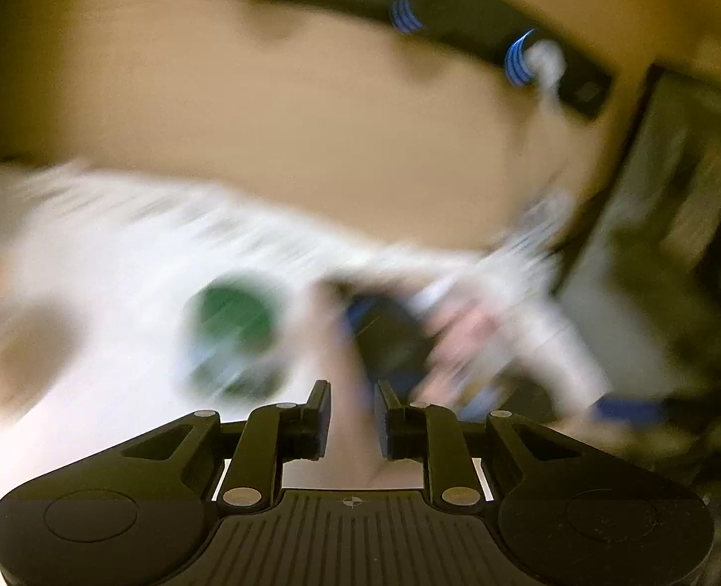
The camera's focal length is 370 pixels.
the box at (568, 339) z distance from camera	37.1 centimetres
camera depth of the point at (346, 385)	24.6 centimetres
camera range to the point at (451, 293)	36.8 centimetres
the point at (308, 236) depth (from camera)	38.3 centimetres
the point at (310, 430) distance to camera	9.6 centimetres
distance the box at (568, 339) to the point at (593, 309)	5.6 centimetres
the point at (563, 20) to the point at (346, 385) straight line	45.8 centimetres
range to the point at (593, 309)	38.2 centimetres
